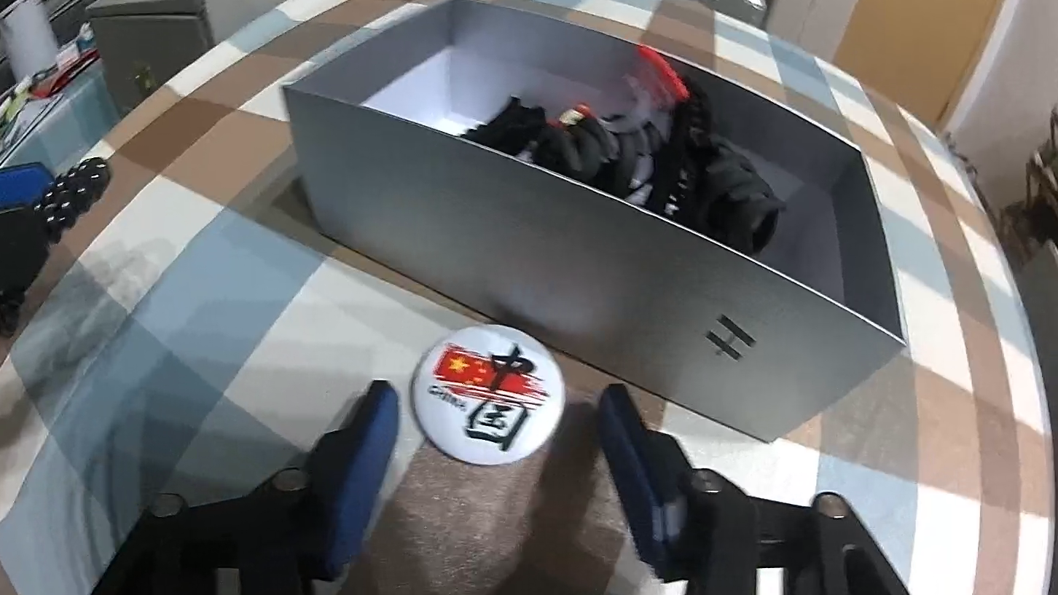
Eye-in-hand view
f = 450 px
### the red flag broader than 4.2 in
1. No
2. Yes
1

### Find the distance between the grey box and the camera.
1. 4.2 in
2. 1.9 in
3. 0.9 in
1

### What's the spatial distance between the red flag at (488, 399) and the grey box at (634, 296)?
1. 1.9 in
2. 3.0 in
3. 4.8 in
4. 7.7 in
1

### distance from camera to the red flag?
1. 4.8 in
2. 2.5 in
1

